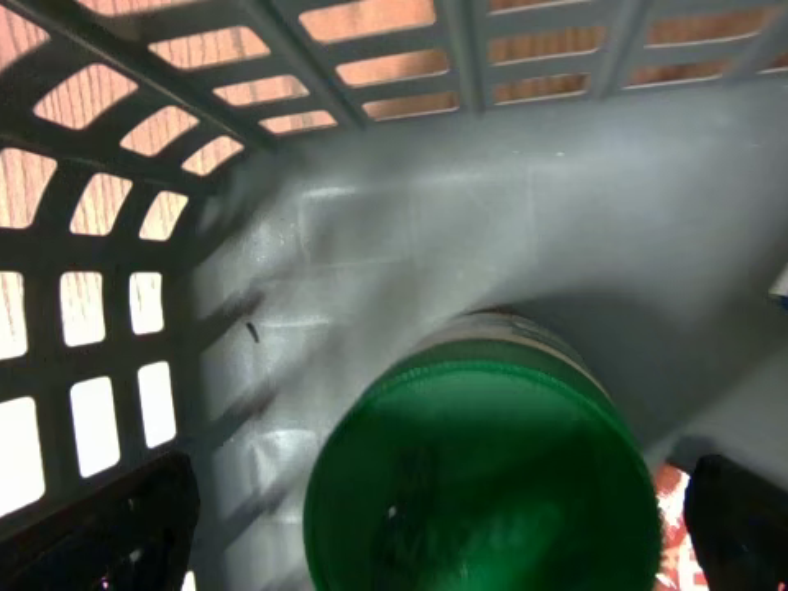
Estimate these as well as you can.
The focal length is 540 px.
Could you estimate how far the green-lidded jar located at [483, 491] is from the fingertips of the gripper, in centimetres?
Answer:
0.9
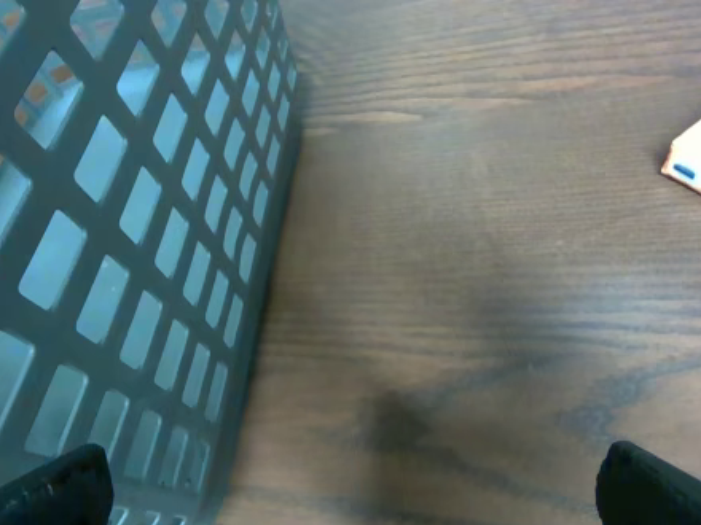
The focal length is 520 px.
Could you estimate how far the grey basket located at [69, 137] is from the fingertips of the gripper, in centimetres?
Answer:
11.1
